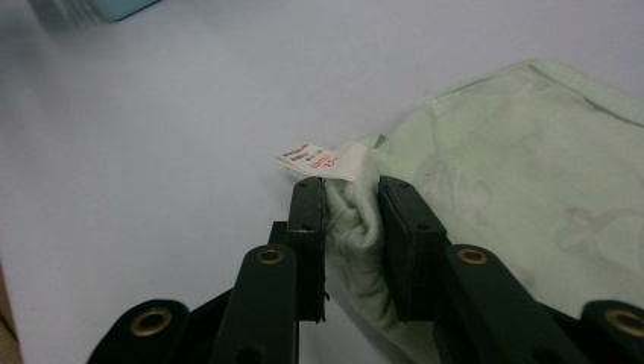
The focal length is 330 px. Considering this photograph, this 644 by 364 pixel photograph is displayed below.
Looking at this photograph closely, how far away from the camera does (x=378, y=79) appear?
160mm

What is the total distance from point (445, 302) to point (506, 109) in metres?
0.089

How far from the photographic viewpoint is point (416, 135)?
119 mm

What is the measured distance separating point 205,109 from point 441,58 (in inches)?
4.70

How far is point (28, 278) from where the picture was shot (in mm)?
131

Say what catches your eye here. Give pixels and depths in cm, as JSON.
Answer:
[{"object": "small white label", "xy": [319, 161], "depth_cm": 11.0}, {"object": "cloth", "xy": [517, 166], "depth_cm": 10.1}]

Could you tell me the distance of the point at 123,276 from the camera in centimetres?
12.7

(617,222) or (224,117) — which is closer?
(617,222)

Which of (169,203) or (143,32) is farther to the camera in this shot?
(143,32)

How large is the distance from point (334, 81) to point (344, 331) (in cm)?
11.3

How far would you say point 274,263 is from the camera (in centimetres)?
6.4

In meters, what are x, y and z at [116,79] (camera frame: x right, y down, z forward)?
(-0.114, -0.057, 0.181)

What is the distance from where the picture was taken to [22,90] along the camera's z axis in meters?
0.185

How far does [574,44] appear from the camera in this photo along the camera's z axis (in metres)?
0.158

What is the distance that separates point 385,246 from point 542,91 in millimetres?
102

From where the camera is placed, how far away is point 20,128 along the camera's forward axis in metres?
0.172

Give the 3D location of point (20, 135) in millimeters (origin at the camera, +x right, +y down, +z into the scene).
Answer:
(-155, -24, 169)

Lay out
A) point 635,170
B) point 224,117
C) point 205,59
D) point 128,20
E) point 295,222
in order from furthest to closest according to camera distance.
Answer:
point 128,20 > point 205,59 > point 224,117 > point 635,170 > point 295,222
